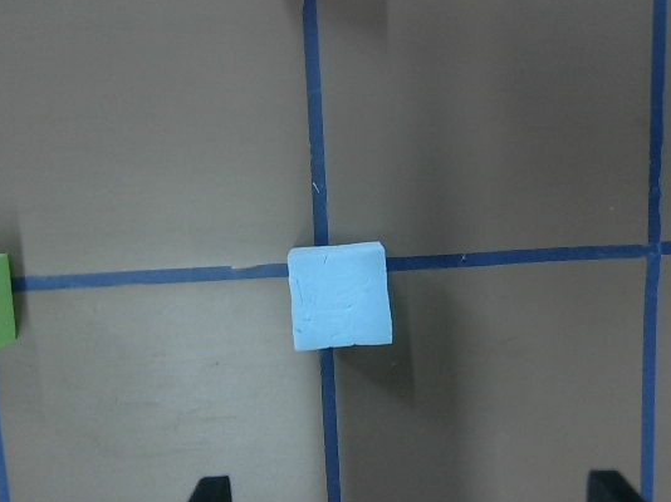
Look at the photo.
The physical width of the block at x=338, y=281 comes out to 6 centimetres.
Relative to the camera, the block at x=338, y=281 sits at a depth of 35 centimetres.
